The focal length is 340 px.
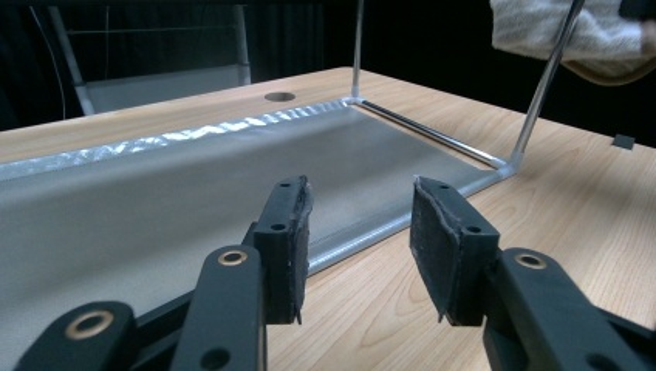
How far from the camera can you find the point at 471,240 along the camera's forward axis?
72 millimetres

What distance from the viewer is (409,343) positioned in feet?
0.609

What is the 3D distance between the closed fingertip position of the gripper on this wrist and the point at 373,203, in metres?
0.188

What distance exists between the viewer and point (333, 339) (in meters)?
0.186

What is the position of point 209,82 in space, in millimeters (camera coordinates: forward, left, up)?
(1693, 602, 524)

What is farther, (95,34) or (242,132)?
(95,34)

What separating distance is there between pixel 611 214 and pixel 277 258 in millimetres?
350

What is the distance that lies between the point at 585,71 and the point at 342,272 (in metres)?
0.307

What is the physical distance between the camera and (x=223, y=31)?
1.736 metres

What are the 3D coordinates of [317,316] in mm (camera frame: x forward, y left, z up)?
(198, 6, -77)

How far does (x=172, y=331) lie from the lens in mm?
65

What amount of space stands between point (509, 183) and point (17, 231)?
0.426m

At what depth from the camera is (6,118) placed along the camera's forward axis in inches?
45.35

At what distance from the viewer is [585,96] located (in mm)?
892

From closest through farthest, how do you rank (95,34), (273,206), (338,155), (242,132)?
(273,206) → (338,155) → (242,132) → (95,34)

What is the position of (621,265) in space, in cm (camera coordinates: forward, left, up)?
(24.5, -21.5, -5.8)

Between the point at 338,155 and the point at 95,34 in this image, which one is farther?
the point at 95,34

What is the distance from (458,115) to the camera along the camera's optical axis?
50.3cm

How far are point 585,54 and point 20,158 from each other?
539mm

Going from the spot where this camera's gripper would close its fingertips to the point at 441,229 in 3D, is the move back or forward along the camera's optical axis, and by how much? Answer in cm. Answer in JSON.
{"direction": "back", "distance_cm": 3.1}

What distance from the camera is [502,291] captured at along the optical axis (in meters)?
0.066

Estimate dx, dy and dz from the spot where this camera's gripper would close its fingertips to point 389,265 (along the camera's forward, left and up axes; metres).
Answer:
(0.123, -0.033, -0.048)

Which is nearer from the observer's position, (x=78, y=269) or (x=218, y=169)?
(x=78, y=269)

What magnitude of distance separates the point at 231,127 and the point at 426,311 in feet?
1.069

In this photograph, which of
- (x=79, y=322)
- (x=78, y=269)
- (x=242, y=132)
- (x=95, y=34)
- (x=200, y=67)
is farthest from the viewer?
(x=200, y=67)

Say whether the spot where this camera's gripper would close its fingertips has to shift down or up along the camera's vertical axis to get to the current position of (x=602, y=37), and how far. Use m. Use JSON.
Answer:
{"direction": "up", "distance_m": 0.128}

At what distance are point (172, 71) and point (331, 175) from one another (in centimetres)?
172.3
